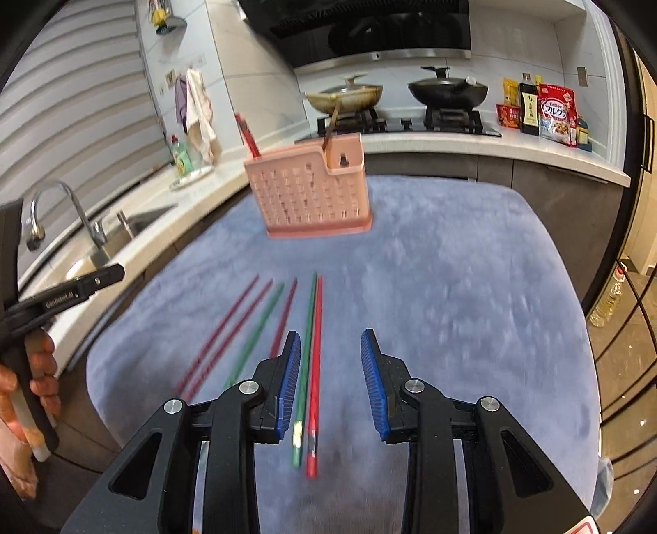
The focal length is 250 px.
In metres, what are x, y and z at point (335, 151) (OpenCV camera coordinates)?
(0.008, -0.198, 0.370)

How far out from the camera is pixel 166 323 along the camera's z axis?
319 mm

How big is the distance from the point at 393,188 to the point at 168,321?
495 millimetres

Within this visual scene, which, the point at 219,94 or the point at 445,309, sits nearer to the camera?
the point at 445,309

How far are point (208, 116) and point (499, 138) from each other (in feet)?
3.43

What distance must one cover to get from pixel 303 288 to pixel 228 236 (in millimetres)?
255

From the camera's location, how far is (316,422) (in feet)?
0.63

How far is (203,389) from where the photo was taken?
0.23 m

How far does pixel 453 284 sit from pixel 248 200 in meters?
0.55

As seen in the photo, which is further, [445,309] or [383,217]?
[383,217]

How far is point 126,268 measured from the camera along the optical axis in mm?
396

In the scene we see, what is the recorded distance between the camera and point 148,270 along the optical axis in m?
0.45

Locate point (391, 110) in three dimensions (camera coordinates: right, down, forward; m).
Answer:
(0.306, -0.826, 1.048)

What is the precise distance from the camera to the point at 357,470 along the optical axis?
0.15 meters

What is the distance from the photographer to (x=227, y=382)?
0.23m

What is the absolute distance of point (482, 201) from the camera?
413 millimetres

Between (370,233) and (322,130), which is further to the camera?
(322,130)
